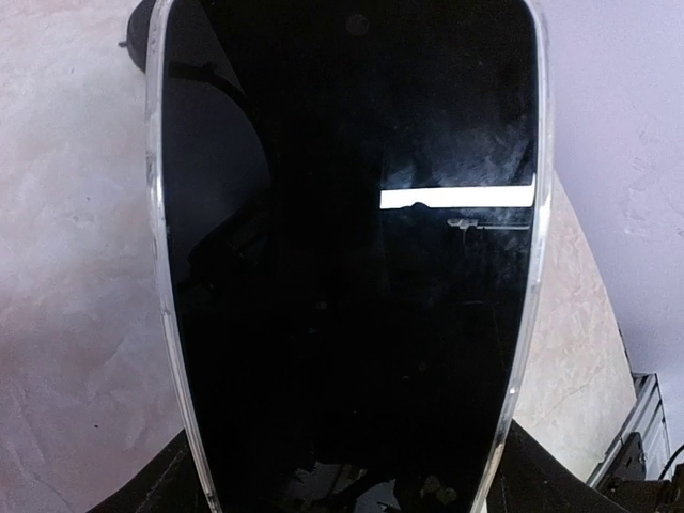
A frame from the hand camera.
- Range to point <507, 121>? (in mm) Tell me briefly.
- The range from the camera to point <507, 121> is 60 millimetres.
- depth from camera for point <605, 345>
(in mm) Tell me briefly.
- The z-distance from the camera to point <605, 345> is 319 millimetres.
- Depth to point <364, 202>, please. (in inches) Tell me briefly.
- Along the camera's viewing axis, point <364, 202> is 2.5 inches out.
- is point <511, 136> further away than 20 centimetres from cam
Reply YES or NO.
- NO
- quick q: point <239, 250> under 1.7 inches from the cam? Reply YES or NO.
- NO
